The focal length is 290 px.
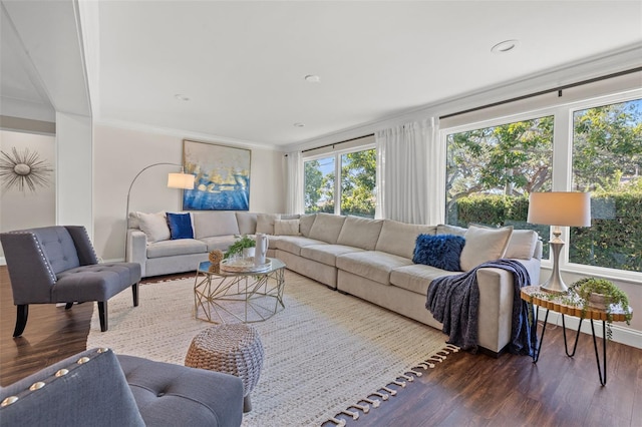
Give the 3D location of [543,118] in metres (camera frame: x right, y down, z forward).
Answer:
(2.32, -0.99, 3.04)

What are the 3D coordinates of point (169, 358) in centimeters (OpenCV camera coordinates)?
(-106, 101, 203)

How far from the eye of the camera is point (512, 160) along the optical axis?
3287 millimetres

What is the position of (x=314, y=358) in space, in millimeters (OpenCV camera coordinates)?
(-47, 1042, 2094)

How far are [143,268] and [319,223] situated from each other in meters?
2.67

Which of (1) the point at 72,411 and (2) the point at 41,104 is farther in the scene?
(2) the point at 41,104

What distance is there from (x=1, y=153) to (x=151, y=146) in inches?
94.2

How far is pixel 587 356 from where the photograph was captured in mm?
2211

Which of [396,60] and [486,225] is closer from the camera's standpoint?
[396,60]

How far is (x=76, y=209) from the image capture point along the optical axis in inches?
137

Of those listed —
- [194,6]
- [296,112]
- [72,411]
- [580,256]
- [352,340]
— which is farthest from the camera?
[296,112]

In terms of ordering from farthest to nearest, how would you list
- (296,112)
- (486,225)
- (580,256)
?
(296,112), (486,225), (580,256)

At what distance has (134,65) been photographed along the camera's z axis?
2768 millimetres

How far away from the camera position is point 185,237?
4.75m

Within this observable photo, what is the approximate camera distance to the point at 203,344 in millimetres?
1508

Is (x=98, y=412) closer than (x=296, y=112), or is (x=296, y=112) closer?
(x=98, y=412)

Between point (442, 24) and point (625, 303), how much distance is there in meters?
2.19

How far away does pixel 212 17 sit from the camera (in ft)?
6.75

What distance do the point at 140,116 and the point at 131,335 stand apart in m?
3.45

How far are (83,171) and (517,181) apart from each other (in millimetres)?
5021

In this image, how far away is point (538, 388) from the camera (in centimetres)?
182

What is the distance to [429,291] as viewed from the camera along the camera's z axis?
2.54 metres

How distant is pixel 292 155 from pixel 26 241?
15.5ft
